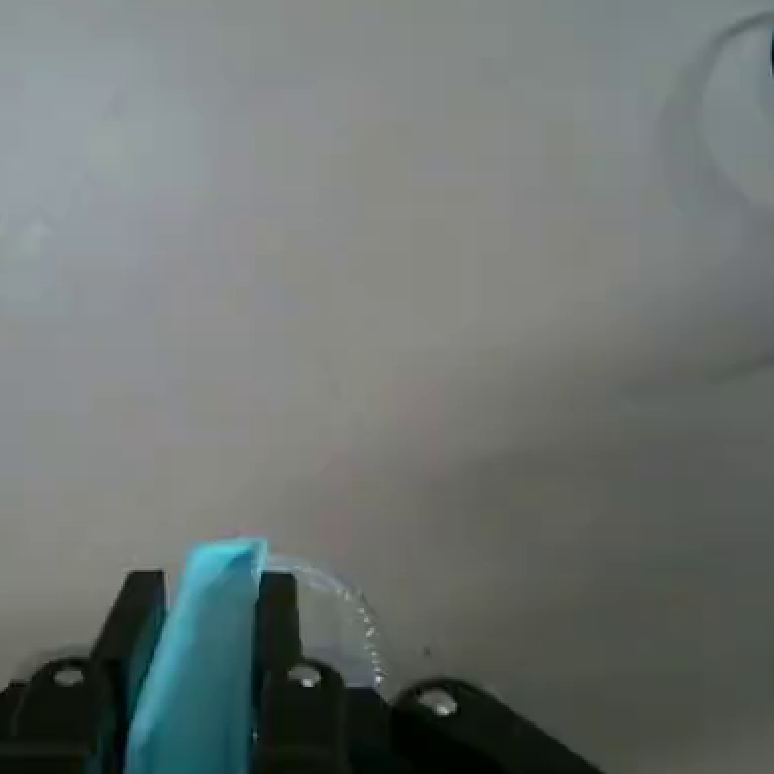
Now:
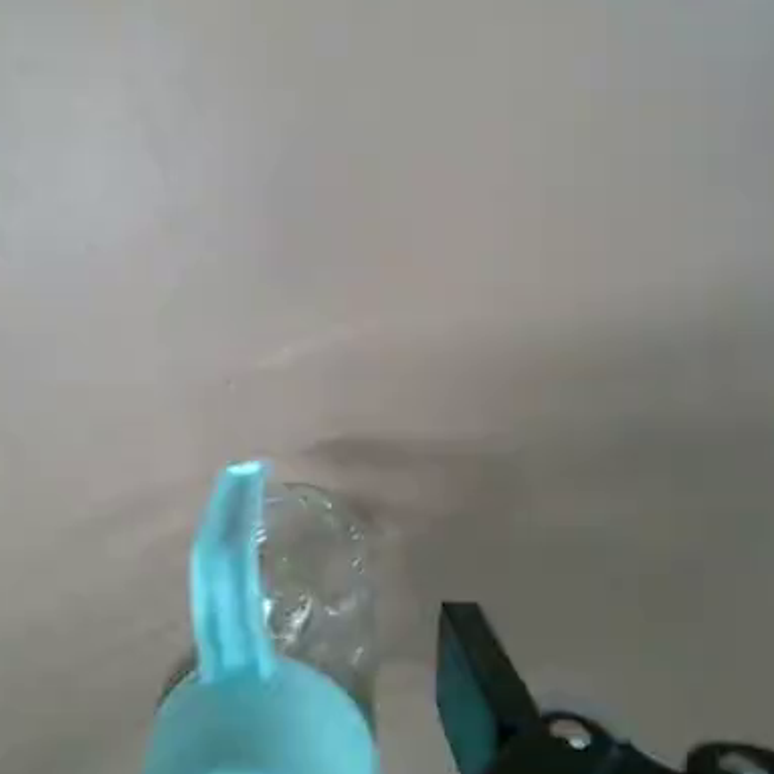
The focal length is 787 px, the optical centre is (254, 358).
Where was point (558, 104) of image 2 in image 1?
out of view
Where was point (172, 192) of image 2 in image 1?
[116, 81]
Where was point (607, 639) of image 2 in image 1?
[495, 410]
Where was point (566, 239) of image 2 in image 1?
[427, 87]
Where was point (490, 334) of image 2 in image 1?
[376, 169]
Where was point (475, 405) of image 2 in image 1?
[371, 228]
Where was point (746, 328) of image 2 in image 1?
[575, 144]
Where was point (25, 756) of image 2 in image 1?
[40, 560]
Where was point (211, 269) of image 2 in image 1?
[152, 140]
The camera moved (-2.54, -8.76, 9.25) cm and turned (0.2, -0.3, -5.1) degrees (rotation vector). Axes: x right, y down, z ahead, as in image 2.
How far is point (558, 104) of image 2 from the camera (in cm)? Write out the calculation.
Same point in image 1: out of view, so can't triangulate
Estimated depth ≈ 33.4 cm
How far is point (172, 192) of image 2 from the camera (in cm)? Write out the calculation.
Same point in image 1: (116, 81)
Lens distortion: small
Corrected for the turn = (116, 81) rotated by (-0.2, 0.3, 5.1) degrees = (145, 73)
Parallax in y = 73 - 192 = -119 px
Pixels from centre = 73 - 358 = -285 px
Depth = (focal length · move down - pixels from centre · move ahead) / parallax = (787 · (-8.76) - (-285) · 9.25) / (-119) = (-6894.12 - (-2636.25)) / (-119) = -4257.87 / (-119) = 35.8 cm
